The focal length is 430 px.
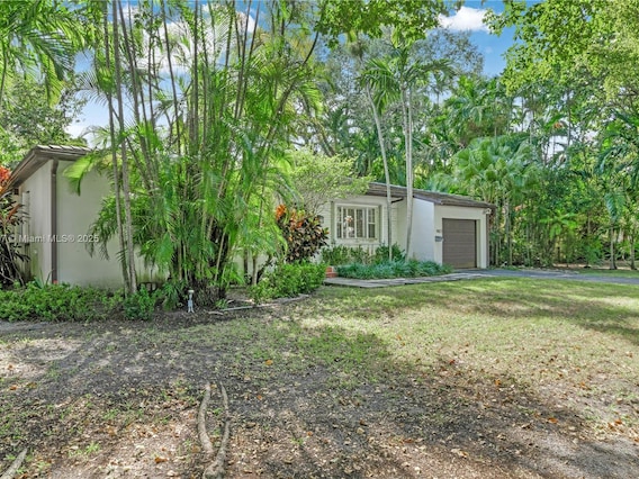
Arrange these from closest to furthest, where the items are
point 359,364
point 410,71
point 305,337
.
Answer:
point 359,364 < point 305,337 < point 410,71

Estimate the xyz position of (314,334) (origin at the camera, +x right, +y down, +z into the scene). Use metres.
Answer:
(-0.07, 1.30, 5.91)

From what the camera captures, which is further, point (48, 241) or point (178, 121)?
point (48, 241)

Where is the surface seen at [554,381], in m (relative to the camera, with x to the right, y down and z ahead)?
(2.22, 1.35, 4.13)

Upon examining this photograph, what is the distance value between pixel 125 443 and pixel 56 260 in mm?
7584

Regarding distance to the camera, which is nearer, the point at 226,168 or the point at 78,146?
the point at 226,168

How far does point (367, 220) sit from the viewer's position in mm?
15417

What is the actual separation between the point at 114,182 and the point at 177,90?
1930 mm

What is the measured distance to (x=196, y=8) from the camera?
6.87 meters

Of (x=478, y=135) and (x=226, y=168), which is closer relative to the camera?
(x=226, y=168)

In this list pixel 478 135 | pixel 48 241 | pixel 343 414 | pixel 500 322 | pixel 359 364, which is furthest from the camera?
pixel 478 135

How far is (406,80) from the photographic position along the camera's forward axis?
13.2 m

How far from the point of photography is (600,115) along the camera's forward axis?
16.8 meters

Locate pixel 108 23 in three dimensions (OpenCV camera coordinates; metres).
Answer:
(-3.33, -3.41, 6.80)

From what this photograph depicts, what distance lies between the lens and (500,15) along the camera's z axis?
8114 mm

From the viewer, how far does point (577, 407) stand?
3.54 meters

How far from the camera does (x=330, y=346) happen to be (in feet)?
17.3

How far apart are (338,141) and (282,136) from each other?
18929 mm

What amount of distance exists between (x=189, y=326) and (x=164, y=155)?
2751mm

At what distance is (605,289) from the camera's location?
422 inches

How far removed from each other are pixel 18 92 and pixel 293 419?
53.9ft

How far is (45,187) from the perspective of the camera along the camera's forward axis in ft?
31.2

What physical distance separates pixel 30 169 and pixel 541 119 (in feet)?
66.5
